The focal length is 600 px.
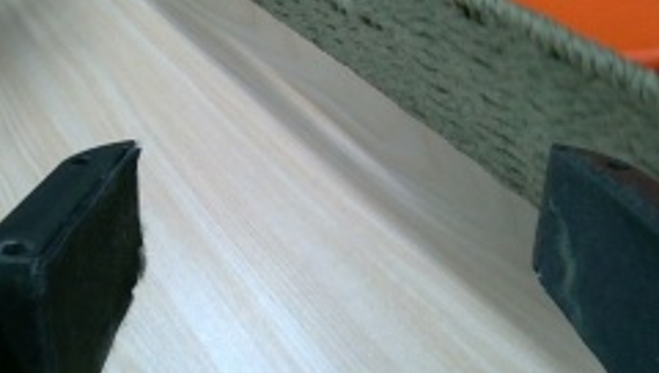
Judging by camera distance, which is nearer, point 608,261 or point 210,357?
point 608,261

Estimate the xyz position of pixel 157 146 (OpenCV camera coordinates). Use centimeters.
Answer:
(-9.6, -2.2, 32.6)

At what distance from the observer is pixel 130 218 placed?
3.64 inches

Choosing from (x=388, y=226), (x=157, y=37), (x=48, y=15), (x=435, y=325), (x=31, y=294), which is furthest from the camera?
(x=48, y=15)

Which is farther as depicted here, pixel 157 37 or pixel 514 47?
pixel 157 37

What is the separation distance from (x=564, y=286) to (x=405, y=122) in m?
0.18

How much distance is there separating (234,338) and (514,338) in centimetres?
11.7

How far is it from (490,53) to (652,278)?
0.09 meters

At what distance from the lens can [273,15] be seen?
0.33 meters

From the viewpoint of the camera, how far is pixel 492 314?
9.19 inches

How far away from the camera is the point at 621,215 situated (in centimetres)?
8.4

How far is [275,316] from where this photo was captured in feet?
0.87

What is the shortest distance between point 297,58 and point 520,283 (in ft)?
0.51

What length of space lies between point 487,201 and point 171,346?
0.16m

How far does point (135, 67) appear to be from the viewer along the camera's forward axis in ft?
1.18

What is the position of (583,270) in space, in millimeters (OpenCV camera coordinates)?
(37, 12, 93)

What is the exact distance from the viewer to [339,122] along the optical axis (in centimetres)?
28.8

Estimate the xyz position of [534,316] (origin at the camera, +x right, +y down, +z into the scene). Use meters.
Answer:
(0.073, 0.047, 0.228)

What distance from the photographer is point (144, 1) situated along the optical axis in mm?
379

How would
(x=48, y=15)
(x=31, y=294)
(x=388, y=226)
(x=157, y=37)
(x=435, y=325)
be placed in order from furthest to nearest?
1. (x=48, y=15)
2. (x=157, y=37)
3. (x=388, y=226)
4. (x=435, y=325)
5. (x=31, y=294)

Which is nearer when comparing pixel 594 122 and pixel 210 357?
pixel 594 122

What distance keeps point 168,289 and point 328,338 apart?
8.7 centimetres

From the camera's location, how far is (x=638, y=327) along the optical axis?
8.1 cm
